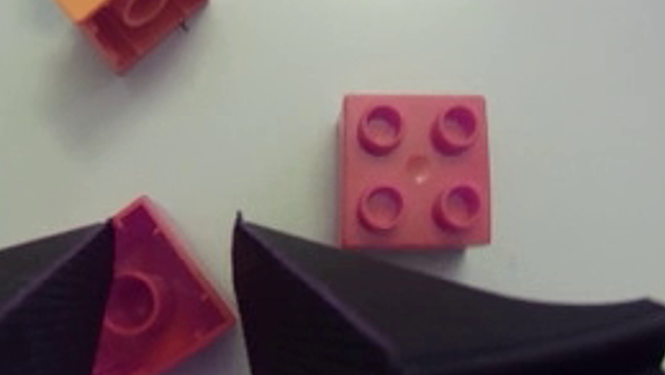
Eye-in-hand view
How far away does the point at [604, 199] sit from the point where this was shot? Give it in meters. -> 0.141 m
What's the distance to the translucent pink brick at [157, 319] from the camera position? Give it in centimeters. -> 11.6 cm
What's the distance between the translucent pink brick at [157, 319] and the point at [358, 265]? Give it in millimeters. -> 51 mm
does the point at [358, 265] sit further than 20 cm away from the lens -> no
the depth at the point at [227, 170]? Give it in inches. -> 5.4 in
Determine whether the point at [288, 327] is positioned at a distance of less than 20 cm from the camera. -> yes
